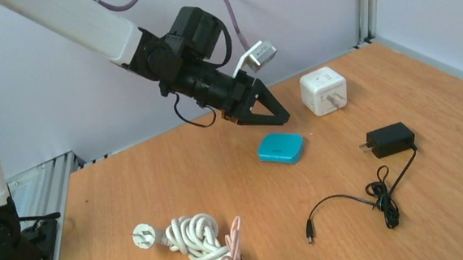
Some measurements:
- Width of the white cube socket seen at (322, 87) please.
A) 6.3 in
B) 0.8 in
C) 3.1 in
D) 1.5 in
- C
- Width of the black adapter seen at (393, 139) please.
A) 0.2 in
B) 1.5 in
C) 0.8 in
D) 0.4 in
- B
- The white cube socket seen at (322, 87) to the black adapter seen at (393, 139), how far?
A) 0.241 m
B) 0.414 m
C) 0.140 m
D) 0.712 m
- C
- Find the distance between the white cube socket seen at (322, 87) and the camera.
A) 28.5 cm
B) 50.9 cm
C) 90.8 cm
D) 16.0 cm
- B
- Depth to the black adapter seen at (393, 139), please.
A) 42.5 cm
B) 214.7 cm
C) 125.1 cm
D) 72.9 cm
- A
